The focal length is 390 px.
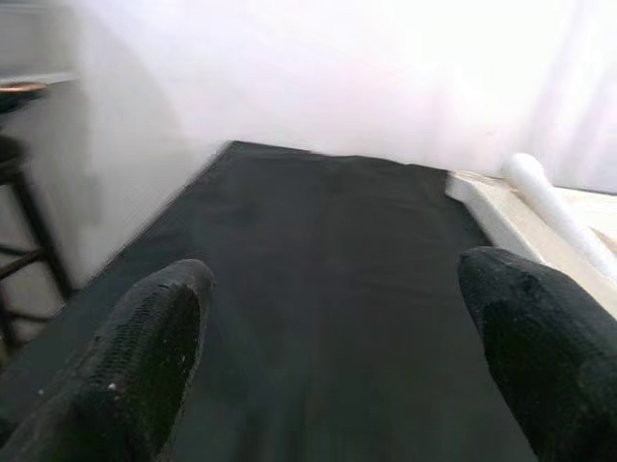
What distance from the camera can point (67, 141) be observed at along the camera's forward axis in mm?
805

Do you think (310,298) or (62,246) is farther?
(62,246)

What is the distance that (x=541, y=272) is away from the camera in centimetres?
7.7

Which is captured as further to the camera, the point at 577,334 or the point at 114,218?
the point at 114,218

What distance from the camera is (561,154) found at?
2.329ft

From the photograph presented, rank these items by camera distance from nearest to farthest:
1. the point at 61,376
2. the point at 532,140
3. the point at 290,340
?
1. the point at 61,376
2. the point at 290,340
3. the point at 532,140

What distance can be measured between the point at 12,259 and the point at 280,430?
828 mm

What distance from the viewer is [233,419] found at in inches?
9.67

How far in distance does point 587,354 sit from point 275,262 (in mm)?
360

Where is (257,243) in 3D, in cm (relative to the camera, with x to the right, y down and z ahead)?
(-6.0, 1.5, 43.9)

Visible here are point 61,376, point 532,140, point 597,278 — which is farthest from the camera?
point 532,140

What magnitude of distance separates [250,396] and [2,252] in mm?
797

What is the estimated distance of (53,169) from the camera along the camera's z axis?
0.808m

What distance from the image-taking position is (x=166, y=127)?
786mm

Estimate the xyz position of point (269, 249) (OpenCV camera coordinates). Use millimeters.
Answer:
(-46, 21, 433)

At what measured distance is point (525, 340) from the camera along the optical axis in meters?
0.072

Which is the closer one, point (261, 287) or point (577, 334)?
point (577, 334)

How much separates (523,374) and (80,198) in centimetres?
93.8

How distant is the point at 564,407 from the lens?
0.210ft

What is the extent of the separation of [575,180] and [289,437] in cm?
73.6

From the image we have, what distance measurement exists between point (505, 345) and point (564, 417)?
16 millimetres

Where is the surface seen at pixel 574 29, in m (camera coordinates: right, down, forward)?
(0.417, -0.321, 0.620)

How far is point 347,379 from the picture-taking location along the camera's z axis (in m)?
0.289
